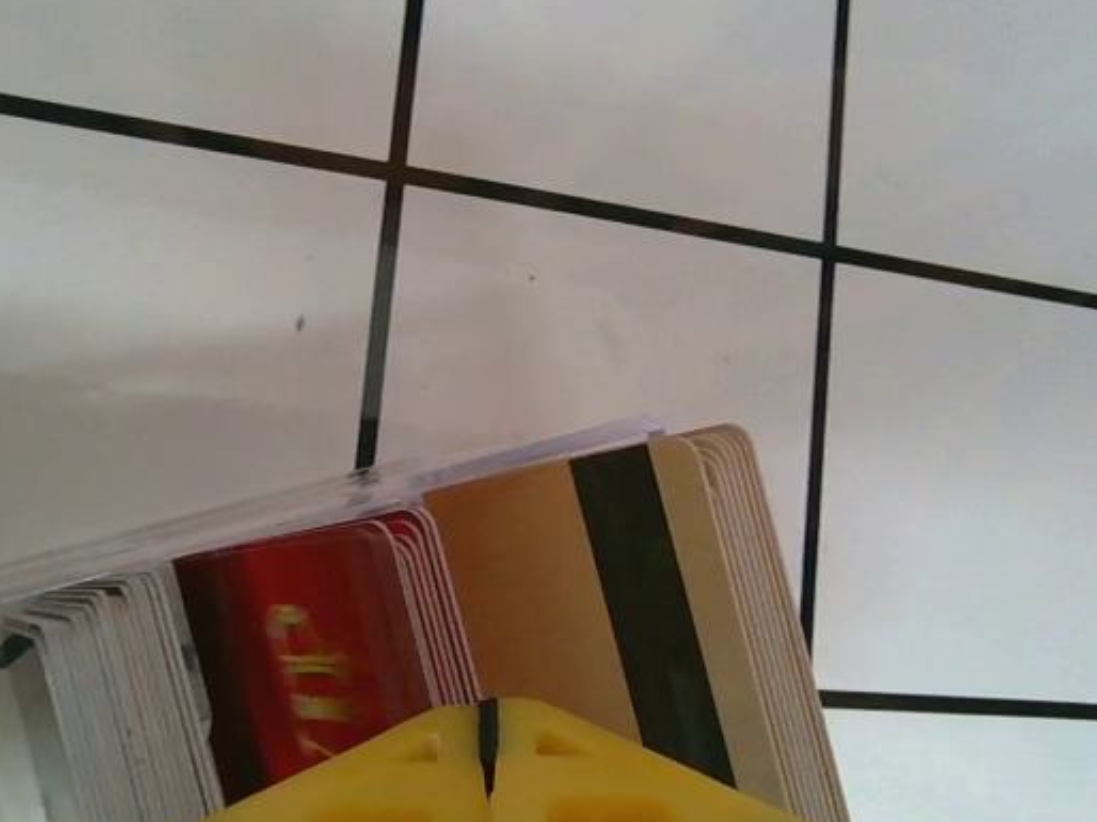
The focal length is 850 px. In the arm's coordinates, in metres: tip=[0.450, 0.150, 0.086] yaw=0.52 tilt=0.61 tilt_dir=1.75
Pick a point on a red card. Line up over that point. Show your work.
Red card: pixel (304, 658)
Spot straight below the gripper: (400, 661)
Gap right in the image ≈ -0.019 m
Gap up in the image ≈ 0.009 m
Image right, in the arm's axes = (cos(yaw), sin(yaw)) = (cos(0.52), sin(0.52)) = (0.868, 0.497)
Image up, in the arm's axes = (-sin(yaw), cos(yaw)) = (-0.497, 0.868)
Move = gap right * image right + gap up * image up = -0.019 * (0.868, 0.497) + 0.009 * (-0.497, 0.868) = (-0.021, -0.002) m
Goal = tip + move = (0.450, 0.150) + (-0.021, -0.002) = (0.429, 0.148) m
Distance to move = sqrt((-0.021)^2 + (-0.002)^2) = 0.021 m
Lined up before the move (within 0.02 m)? 0.021 >= 0.02, so no
